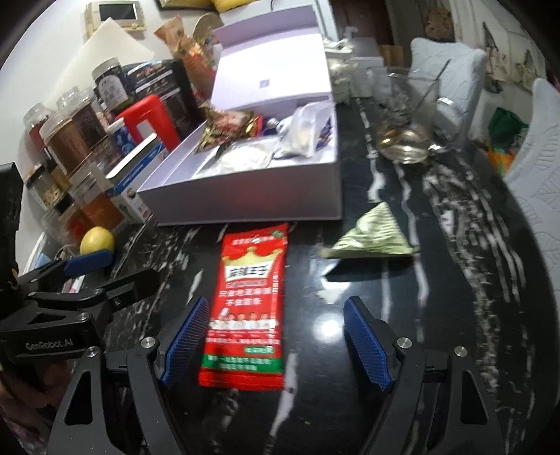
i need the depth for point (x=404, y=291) roughly 129 millimeters
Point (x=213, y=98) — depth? roughly 338 millimeters
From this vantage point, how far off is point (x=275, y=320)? roughly 132 millimeters
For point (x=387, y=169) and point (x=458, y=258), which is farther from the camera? point (x=387, y=169)
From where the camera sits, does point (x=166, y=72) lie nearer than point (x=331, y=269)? no
